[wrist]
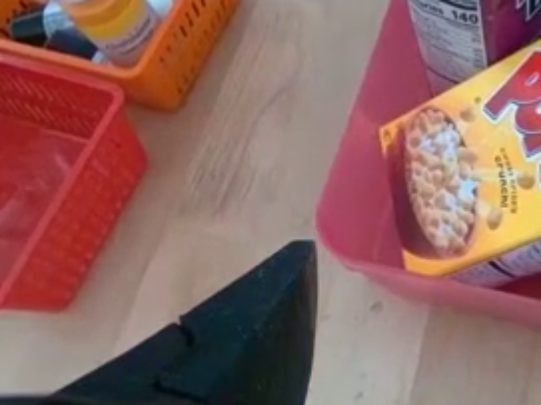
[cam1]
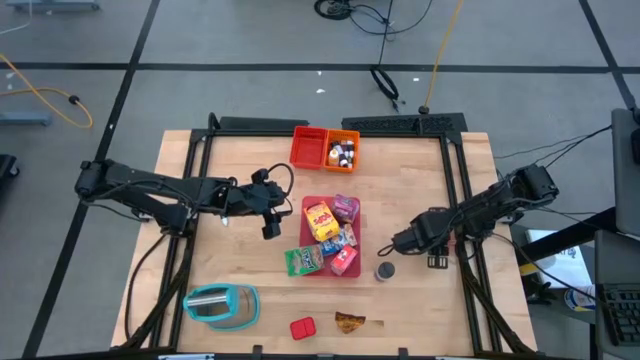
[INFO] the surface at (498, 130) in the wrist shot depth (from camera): 23.1 cm
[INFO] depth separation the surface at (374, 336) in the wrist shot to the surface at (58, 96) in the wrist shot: 6.0 cm
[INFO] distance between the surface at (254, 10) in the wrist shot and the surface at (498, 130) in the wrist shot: 19.7 cm
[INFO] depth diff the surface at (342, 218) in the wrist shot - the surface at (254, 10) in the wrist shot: -12.9 cm
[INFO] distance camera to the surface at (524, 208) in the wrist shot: 21.7 cm
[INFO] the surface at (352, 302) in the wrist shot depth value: 29.2 cm
